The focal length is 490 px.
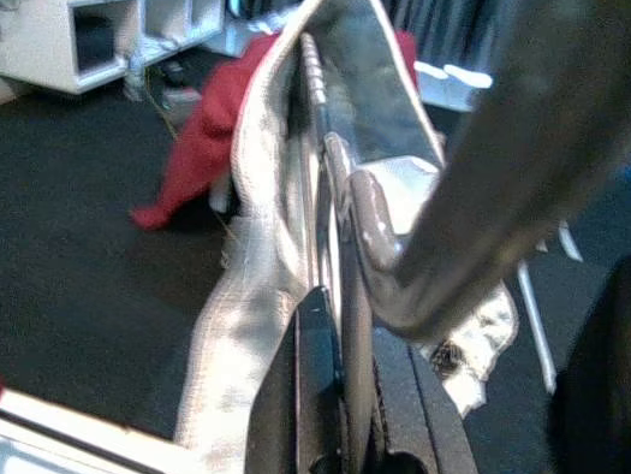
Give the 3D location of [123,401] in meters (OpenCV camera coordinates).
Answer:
(-0.351, 0.298, 0.856)

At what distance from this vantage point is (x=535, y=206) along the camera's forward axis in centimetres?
5.3

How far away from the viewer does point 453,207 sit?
0.061 metres

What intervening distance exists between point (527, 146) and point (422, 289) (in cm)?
2.5

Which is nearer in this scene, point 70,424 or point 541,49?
point 541,49

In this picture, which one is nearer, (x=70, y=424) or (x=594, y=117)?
(x=594, y=117)

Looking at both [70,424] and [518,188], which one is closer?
[518,188]

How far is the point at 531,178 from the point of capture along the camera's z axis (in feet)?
0.169

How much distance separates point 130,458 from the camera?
0.792m

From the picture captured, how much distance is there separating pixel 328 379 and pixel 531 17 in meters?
0.055

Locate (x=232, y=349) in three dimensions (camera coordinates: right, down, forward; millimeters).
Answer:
(-22, 29, 124)

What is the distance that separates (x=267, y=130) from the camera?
145mm

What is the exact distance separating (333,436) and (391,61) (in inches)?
4.92

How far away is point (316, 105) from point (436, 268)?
85mm

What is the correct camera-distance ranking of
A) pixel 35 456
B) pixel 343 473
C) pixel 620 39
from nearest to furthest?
pixel 620 39
pixel 343 473
pixel 35 456

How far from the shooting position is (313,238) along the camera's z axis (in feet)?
0.399

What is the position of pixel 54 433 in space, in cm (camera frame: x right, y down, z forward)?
(-44.7, 33.7, 79.9)

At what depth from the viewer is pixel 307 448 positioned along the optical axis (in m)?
0.065

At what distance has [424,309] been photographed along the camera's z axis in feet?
0.220

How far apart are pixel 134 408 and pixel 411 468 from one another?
35.37 inches

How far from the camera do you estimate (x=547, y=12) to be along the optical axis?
1.85 inches

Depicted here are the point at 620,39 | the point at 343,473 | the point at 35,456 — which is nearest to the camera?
the point at 620,39
